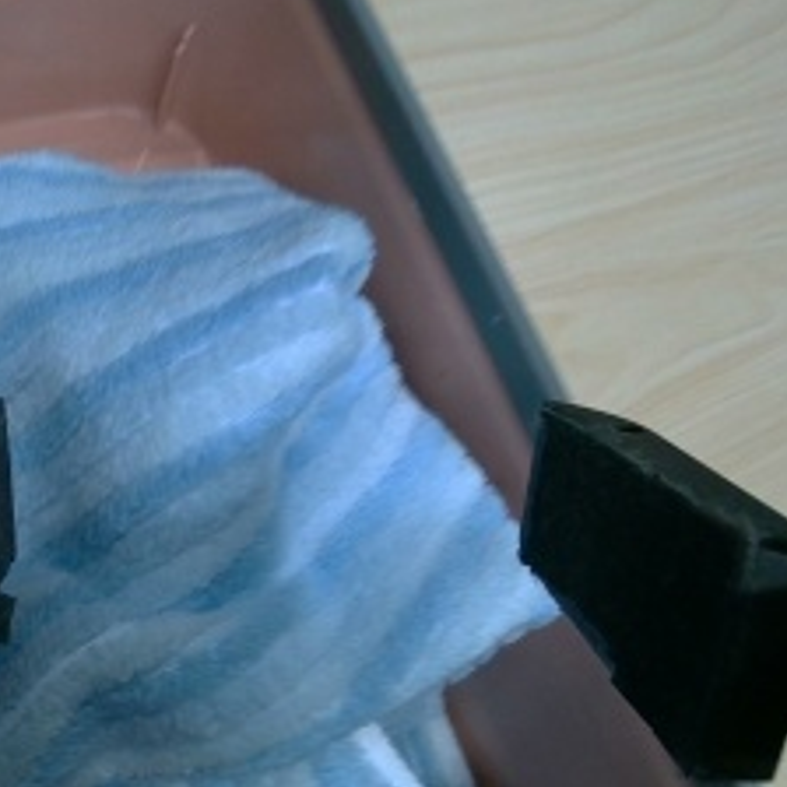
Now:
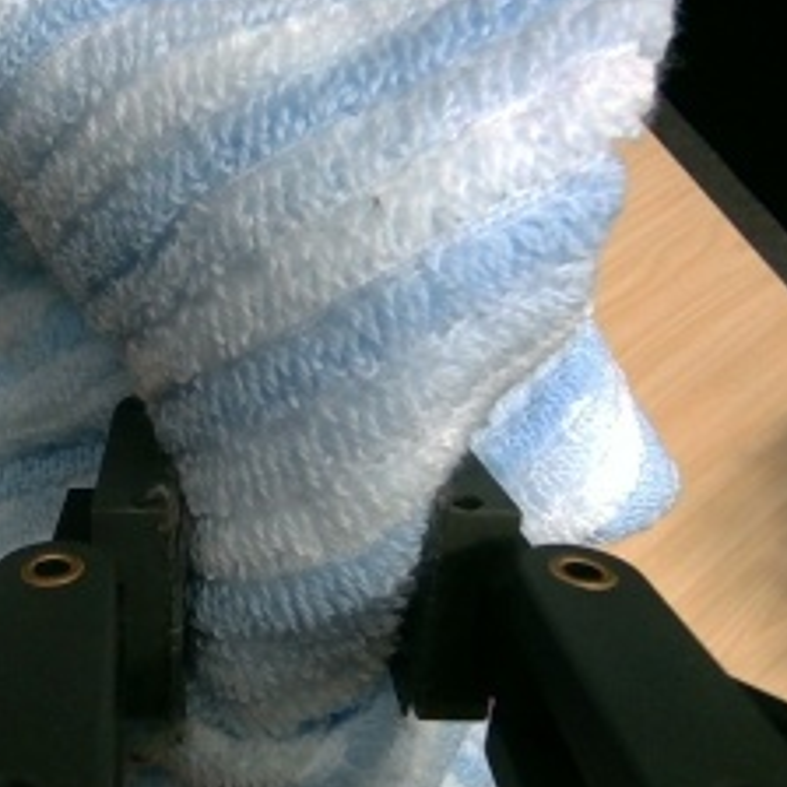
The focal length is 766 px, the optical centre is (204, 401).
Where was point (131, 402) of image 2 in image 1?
moved
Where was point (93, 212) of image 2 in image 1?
moved
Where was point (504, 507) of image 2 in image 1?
moved
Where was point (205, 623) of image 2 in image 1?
moved
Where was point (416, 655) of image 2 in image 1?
moved
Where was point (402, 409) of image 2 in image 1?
moved
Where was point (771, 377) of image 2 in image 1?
out of view
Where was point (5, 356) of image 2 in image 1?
moved
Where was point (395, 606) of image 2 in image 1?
moved
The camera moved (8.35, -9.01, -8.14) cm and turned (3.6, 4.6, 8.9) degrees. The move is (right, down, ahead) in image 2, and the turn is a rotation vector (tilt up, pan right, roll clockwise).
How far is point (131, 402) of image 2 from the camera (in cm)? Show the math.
In image 1: it moved, so can't triangulate
Depth by eye: about 9.4 cm
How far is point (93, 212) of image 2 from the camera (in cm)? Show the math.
In image 1: it moved, so can't triangulate
Depth by eye: about 7.6 cm
